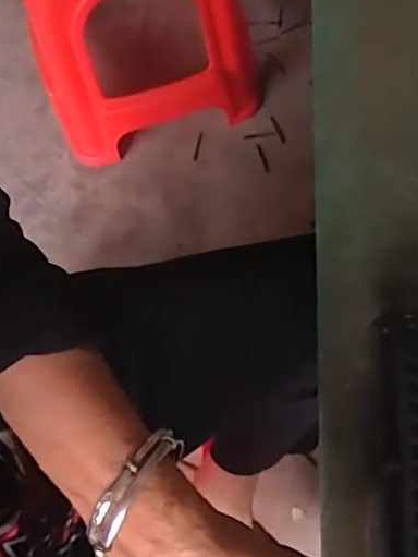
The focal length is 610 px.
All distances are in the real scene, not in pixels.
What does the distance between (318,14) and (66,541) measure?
0.47 meters

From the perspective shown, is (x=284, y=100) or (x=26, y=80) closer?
(x=284, y=100)

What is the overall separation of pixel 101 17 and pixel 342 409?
1.26m

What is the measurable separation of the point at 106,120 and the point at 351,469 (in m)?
0.86

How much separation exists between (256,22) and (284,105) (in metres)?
0.22

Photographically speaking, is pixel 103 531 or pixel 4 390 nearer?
pixel 103 531

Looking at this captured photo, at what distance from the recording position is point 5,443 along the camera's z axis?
0.39 meters

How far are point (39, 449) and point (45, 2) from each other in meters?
0.80

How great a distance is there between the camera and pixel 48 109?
50.48 inches

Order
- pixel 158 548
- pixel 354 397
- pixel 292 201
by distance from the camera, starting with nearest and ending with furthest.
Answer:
pixel 158 548 < pixel 354 397 < pixel 292 201

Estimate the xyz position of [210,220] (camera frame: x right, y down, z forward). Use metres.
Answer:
(0.004, -0.112, 1.166)

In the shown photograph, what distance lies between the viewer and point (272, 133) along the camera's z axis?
3.941 ft

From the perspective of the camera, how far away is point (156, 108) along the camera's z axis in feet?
3.59

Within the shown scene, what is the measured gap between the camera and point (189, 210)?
3.837 feet

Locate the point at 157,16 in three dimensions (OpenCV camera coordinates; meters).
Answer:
(-0.120, -0.605, 1.369)

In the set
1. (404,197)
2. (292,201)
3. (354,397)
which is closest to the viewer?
(354,397)

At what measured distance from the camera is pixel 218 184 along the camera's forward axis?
118.7 cm

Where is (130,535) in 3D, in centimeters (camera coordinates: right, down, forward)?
(-3.4, 11.1, 28.1)

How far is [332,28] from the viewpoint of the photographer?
1.759 feet

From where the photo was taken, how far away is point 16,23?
4.611 feet

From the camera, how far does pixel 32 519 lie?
38.5cm

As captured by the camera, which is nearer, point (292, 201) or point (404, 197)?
point (404, 197)

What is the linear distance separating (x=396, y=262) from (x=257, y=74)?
36.02 inches
